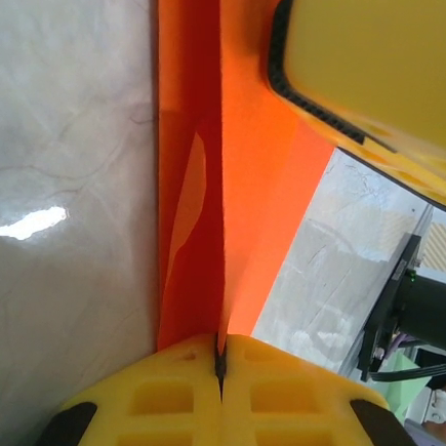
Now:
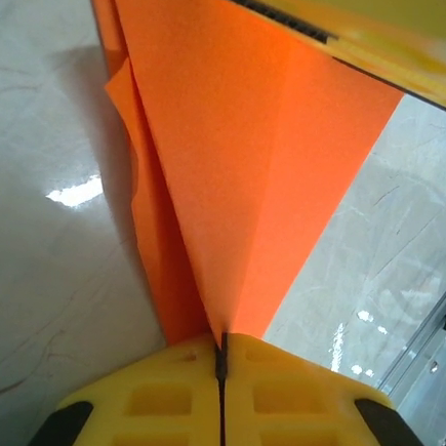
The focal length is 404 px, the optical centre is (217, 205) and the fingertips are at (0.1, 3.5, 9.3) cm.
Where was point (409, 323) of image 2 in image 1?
[332, 365]
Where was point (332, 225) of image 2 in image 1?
[279, 284]
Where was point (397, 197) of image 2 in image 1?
[324, 254]
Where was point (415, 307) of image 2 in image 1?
[337, 349]
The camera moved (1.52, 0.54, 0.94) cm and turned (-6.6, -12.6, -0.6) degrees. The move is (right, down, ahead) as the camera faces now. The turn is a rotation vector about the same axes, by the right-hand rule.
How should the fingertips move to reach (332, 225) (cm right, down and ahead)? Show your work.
In image 1: (279, 284)
Lens distortion: small
Without the rotation = (279, 284) rotated by (6.6, 12.6, 0.6) degrees = (372, 241)
Disparity in x = 372 − 332 = 40 px
Pixels from centre = 372 − 217 = 155 px
Depth = (focal length × move right − pixels from centre × move ahead) ÷ disparity = (404 × 1.52 − 155 × 0.94) ÷ 40 = (614.08 − 145.7) ÷ 40 = 468.38 ÷ 40 = 11.7 cm
Right of the camera = (x − centre x) × depth ÷ focal length = (332 − 217) × 11.7 ÷ 404 = 3.3 cm
Down from the camera = (y − centre y) × depth ÷ focal length = (225 − 205) × 11.7 ÷ 404 = 0.6 cm
Offset = (right, down, depth) − fingertips = (3.3, 0.6, 11.7) − (0.1, 3.5, 9.3) = (3.2, -2.9, 2.4) cm
Between the fingers? no
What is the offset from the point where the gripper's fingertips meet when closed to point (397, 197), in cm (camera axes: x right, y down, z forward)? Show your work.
In image 1: (324, 254)
Lens distortion: small
Without the rotation = (324, 254) rotated by (6.6, 12.6, 0.6) degrees = (425, 211)
Disparity in x = 425 − 397 = 28 px
Pixels from centre = 425 − 217 = 208 px
Depth = (focal length × move right − pixels from centre × move ahead) ÷ disparity = (404 × 1.52 − 208 × 0.94) ÷ 28 = (614.08 − 195.52) ÷ 28 = 418.56 ÷ 28 = 14.9 cm
Right of the camera = (x − centre x) × depth ÷ focal length = (397 − 217) × 14.9 ÷ 404 = 6.6 cm
Down from the camera = (y − centre y) × depth ÷ focal length = (197 − 205) × 14.9 ÷ 404 = -0.3 cm
Offset = (right, down, depth) − fingertips = (6.6, -0.3, 14.9) − (0.1, 3.5, 9.3) = (6.5, -3.8, 5.6) cm
Between the fingers? no
